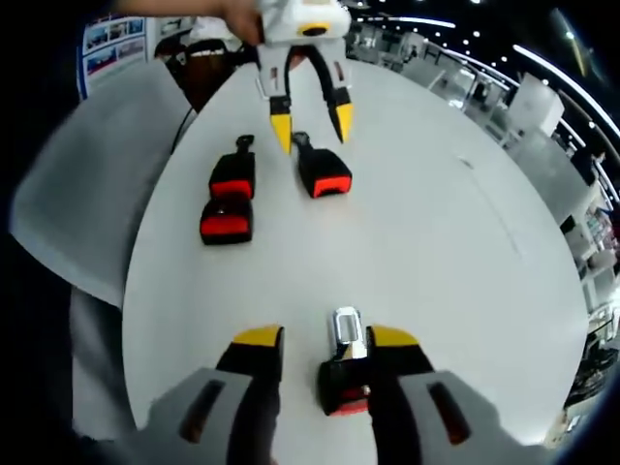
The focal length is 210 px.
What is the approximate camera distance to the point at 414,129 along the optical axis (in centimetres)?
40.4

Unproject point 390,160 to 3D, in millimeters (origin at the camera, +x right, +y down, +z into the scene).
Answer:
(118, -123, 299)

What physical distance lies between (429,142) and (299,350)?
461 millimetres

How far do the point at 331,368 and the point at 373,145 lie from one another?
0.33m

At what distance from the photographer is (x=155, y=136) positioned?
0.24 meters

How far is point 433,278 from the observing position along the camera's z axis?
19.0 centimetres

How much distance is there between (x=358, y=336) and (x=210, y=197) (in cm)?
21.3

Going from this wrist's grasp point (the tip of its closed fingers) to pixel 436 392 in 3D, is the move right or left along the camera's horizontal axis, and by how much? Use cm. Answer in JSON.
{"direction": "right", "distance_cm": 3.8}

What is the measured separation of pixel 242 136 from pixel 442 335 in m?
0.38

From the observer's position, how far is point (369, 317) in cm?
16.3

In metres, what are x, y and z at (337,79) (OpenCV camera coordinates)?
(0.021, -0.165, 0.169)

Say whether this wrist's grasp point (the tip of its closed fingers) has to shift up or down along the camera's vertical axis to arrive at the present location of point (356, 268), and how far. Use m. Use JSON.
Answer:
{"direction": "up", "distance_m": 0.032}

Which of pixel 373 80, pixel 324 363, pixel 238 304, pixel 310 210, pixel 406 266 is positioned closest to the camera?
pixel 324 363

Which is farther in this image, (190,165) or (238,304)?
(190,165)

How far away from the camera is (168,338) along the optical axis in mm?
126

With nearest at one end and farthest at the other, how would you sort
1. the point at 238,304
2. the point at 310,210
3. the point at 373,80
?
the point at 238,304 → the point at 310,210 → the point at 373,80

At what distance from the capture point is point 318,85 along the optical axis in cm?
51.0

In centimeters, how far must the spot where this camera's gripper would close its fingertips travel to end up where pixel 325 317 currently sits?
3.5

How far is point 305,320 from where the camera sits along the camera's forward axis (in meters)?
0.16

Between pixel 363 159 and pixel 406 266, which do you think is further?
pixel 363 159

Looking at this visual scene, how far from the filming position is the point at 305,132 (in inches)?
12.01

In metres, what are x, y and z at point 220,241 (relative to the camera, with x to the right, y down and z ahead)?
(-0.088, 0.004, 0.172)

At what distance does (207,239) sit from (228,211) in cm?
3.2

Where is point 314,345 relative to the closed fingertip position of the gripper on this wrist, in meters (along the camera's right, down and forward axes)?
(-0.006, 0.024, 0.020)

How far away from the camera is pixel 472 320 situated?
165 millimetres

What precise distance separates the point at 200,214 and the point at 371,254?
0.617ft

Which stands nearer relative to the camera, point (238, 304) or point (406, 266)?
point (238, 304)
